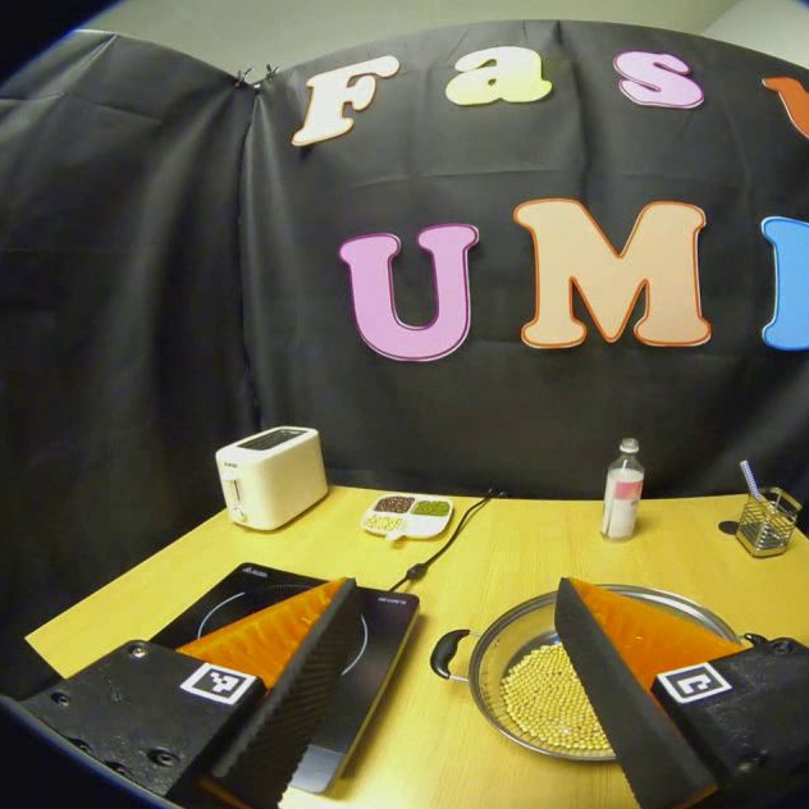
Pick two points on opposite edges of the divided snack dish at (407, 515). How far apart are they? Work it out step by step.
Physical size ≈ 16.0 cm
Edge pixels: (362, 517), (451, 517)
Size in pixels = 451 - 362 = 89 px
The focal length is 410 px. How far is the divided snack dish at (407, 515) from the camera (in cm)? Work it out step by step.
Depth = focal length · physical size / size in pixels = 410 · 16.0 / 89 = 73.7 cm
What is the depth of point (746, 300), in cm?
58.0
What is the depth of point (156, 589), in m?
0.440
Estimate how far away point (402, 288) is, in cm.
78.3
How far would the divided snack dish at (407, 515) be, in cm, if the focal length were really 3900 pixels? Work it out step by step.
Depth = focal length · physical size / size in pixels = 3900 · 16.0 / 89 = 701.1 cm
